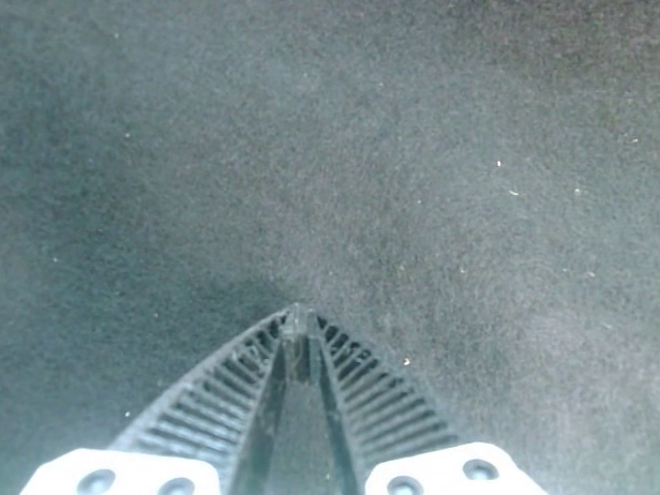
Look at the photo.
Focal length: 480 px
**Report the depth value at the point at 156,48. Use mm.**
161 mm

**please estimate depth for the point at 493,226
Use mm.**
151 mm

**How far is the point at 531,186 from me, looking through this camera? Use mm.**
154 mm

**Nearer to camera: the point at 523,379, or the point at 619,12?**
the point at 523,379

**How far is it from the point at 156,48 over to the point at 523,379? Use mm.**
156 mm

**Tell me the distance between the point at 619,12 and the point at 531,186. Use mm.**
72 mm

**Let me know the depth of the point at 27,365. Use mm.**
143 mm

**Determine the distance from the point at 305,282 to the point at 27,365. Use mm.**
85 mm

